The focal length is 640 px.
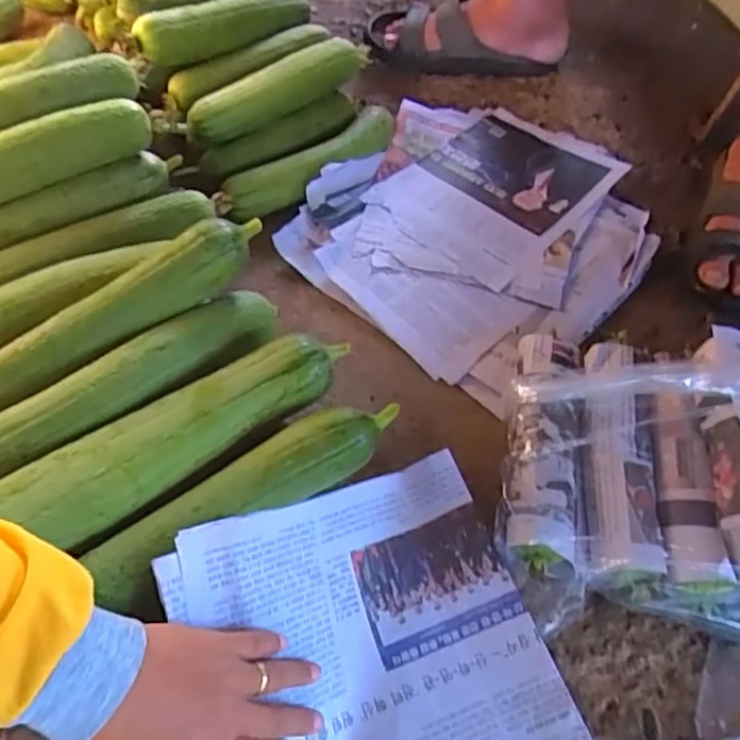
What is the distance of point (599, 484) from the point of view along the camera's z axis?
49.3 cm

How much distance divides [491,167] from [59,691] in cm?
67.3

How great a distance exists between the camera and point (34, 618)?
0.968 ft

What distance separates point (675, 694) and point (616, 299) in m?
0.367

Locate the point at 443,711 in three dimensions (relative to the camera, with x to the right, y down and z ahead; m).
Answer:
(0.053, 0.244, 0.453)

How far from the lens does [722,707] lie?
1.489ft

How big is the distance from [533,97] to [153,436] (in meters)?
0.708

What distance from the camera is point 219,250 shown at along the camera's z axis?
50.6cm

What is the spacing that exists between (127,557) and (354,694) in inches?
7.37

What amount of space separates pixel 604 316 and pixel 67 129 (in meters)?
0.538

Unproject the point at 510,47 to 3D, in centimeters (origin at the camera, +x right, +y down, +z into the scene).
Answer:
(19.0, -43.6, 85.9)

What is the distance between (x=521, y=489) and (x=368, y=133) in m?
0.451

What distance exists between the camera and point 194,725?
13.34 inches

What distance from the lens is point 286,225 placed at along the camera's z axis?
0.668m

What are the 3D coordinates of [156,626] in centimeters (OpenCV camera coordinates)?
(-12.4, 14.9, 37.0)

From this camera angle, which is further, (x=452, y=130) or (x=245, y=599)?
(x=452, y=130)

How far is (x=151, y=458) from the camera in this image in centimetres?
43.6

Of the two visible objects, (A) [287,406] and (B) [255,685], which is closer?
(B) [255,685]

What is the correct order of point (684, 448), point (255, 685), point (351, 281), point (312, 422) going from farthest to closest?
point (351, 281) > point (684, 448) > point (312, 422) > point (255, 685)

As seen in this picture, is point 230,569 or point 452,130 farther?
point 452,130

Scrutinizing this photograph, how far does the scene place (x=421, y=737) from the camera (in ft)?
1.459

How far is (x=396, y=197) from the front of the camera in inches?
28.24

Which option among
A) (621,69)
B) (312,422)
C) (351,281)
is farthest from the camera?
(621,69)
